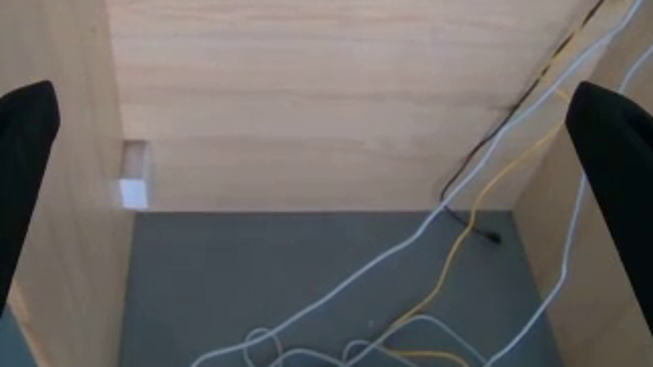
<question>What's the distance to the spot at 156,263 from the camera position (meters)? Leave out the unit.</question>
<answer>1.234</answer>
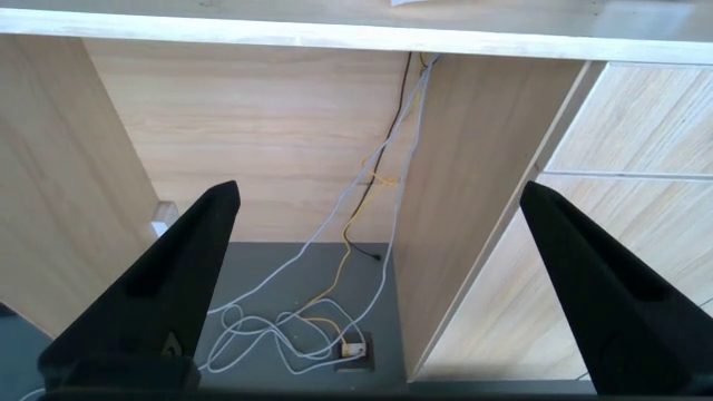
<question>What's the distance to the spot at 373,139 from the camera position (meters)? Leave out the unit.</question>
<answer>1.024</answer>
